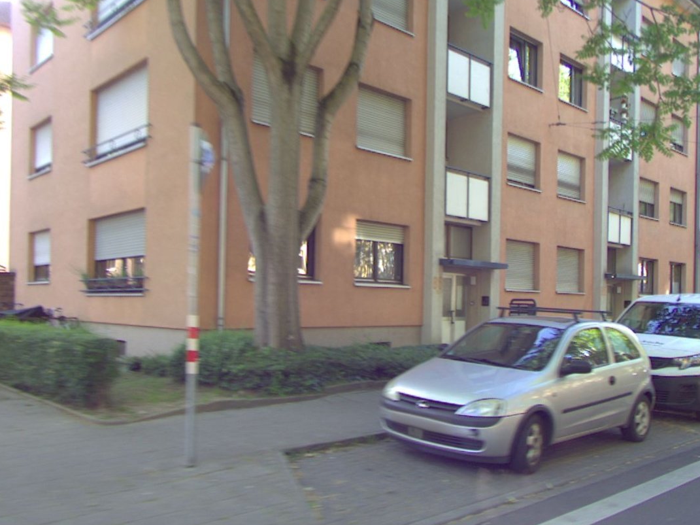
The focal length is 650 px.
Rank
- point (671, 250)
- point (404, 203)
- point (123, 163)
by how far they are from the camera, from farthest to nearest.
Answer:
point (671, 250)
point (404, 203)
point (123, 163)

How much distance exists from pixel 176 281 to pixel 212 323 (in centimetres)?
104

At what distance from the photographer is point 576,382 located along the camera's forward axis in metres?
6.65

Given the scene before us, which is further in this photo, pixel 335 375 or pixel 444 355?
pixel 335 375

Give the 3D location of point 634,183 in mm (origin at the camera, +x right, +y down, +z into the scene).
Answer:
(9998, -2650, 23704)

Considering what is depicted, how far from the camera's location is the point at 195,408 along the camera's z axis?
305 inches

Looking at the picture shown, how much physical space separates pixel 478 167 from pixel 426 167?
8.21 feet

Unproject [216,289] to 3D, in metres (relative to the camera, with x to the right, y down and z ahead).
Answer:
(-2.43, 0.48, 11.67)

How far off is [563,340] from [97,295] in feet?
35.4

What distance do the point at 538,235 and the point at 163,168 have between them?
1153cm

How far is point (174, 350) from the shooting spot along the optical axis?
31.9 feet

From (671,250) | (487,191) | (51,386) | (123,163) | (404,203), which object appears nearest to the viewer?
(51,386)

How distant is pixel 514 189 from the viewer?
61.0 ft

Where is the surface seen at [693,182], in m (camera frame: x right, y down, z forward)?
(14.18, -3.16, 27.99)

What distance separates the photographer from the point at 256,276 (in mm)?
9552

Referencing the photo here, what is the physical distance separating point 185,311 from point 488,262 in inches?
319

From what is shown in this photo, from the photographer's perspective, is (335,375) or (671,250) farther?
(671,250)

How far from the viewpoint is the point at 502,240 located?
17.8 meters

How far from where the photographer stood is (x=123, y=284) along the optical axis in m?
13.1

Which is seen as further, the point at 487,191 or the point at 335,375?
the point at 487,191

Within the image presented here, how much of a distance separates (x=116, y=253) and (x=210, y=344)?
19.1 ft

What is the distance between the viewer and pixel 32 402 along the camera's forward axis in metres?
8.41

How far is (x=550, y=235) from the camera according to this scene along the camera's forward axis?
1983 centimetres
